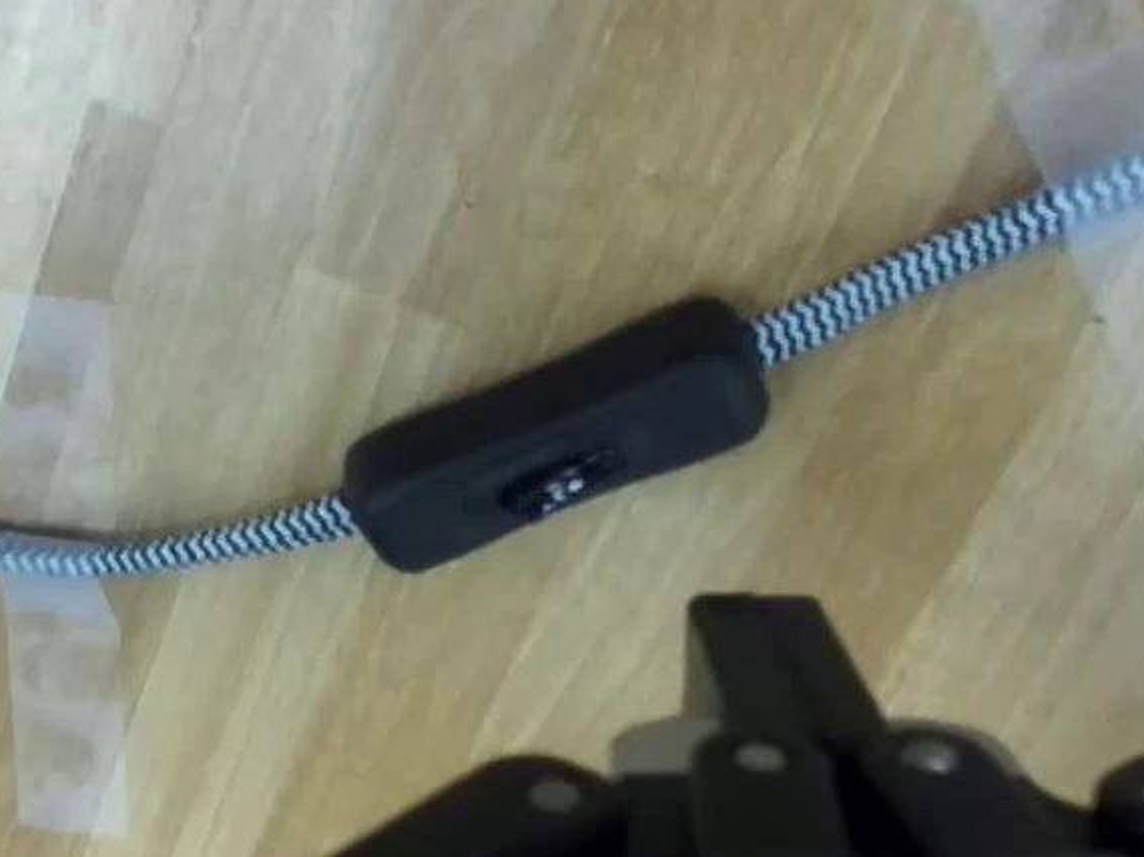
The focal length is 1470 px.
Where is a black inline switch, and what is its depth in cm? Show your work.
Pixel: (647, 400)
Opposite edges: (353, 515), (755, 354)
Size in pixels = √((755 - 353)² + (515 - 354)²) = 433 px
Actual size ≈ 5.6 cm
Distance from the camera = focal length · actual size / size in pixels = 1470 · 5.6 / 433 = 19.0 cm
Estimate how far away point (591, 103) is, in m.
0.191
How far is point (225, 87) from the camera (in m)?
0.193
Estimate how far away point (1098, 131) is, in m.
0.188
